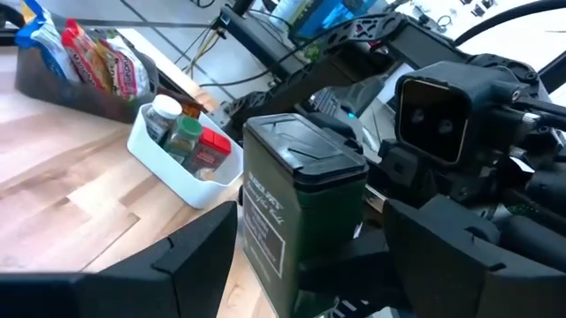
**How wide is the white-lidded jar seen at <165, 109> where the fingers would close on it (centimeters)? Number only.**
4.2

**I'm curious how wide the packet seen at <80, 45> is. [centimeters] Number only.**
3.7

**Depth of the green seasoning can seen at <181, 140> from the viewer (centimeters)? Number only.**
46.4

